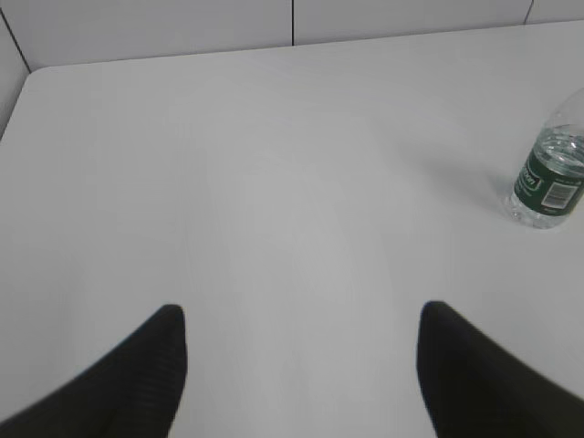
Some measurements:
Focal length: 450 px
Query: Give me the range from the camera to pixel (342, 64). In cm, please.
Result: Looks like 67.9 centimeters.
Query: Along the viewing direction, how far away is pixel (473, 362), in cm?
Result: The camera is 8.9 centimeters from pixel (473, 362).
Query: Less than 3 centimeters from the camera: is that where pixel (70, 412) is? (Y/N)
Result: N
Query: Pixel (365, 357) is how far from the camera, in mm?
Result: Roughly 372 millimeters from the viewpoint.
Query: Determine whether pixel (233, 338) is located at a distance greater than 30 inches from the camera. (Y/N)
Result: N
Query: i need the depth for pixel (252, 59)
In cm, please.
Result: That's 68.8 centimeters.
